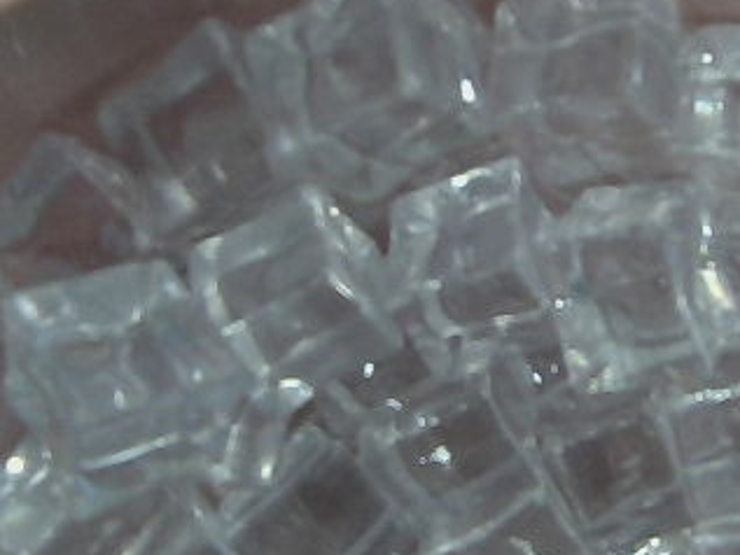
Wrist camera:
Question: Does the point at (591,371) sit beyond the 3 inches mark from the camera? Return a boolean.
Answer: true

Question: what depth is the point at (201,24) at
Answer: Roughly 6.4 inches.

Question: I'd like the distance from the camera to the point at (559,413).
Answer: About 6.7 inches from the camera.

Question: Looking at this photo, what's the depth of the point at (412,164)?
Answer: That's 6.4 inches.

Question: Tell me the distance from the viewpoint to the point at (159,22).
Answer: 6.6 inches, roughly.

